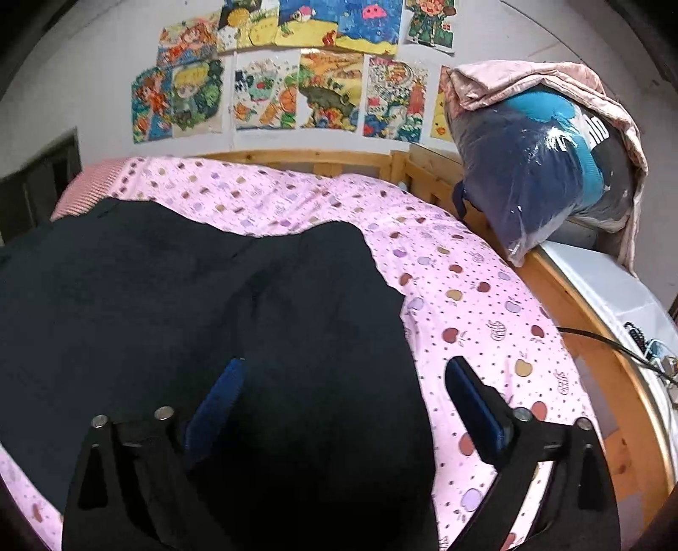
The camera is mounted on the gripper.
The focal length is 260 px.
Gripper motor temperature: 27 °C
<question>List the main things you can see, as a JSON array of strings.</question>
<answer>["black cloth item", "patterned bedding", "wooden bed frame", "colourful pictures on the wall", "clear plastic bag of soft items", "pink cloth draped over the bag", "black cable", "gripper fingers"]</answer>
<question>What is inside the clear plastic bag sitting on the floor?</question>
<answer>The bag isn't on the floor; it's raised up at the right, holding dark and blue soft items.</answer>
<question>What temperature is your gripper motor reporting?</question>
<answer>My gripper motor is reporting 27 °C.</answer>
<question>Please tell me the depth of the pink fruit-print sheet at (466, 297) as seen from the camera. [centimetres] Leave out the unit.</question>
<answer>27.8</answer>
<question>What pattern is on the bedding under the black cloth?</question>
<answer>It has a print of apples and other fruit-like shapes with small dots on a pink background.</answer>
